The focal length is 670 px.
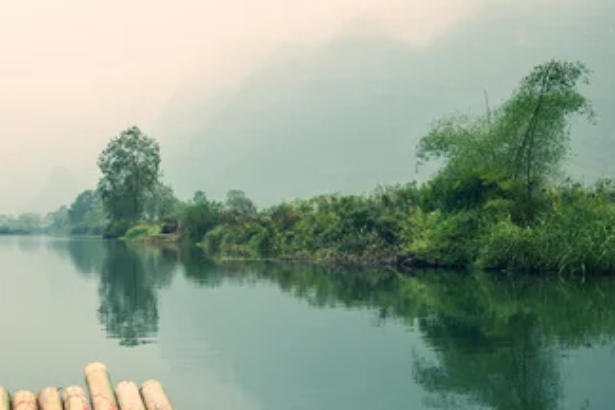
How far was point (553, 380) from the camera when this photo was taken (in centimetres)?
1077

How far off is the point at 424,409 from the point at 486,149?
98.7ft

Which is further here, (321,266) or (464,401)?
(321,266)

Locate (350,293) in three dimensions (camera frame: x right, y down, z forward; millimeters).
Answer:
(1401, 3050, 23152)

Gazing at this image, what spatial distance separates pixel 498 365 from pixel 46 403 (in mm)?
8684

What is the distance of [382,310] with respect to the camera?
61.3 feet

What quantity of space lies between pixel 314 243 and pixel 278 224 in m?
6.60

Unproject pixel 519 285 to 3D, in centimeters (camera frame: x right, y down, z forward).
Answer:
(750, 298, 2536)

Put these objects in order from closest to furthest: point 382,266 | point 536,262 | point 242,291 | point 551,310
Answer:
point 551,310 → point 242,291 → point 536,262 → point 382,266

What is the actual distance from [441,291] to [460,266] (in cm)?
1125

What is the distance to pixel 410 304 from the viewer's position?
65.7 ft

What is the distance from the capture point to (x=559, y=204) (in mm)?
33377

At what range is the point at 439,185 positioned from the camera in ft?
122

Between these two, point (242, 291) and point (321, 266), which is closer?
point (242, 291)

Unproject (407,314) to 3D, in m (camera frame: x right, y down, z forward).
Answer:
(2.55, 2.89, 17.93)

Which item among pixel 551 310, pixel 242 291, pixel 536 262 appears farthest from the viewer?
pixel 536 262

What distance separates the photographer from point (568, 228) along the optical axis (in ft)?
101

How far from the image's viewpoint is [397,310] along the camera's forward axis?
18.7 meters

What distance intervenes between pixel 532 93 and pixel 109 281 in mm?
22260

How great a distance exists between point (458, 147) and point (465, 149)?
86 centimetres

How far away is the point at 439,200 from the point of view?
37055 mm

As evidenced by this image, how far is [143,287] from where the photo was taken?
78.8 feet

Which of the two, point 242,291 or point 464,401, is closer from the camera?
point 464,401
